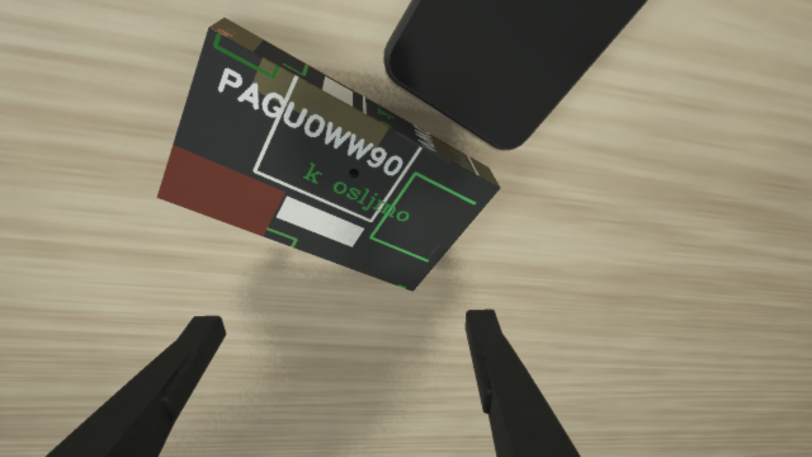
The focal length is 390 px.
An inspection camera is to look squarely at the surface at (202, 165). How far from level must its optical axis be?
90 deg
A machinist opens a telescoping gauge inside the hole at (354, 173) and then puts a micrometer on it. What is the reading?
0.004m
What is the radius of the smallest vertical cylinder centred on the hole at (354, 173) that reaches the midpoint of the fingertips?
0.012m
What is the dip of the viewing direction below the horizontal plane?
52 deg
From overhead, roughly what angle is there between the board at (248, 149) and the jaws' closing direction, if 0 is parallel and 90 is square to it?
33 deg
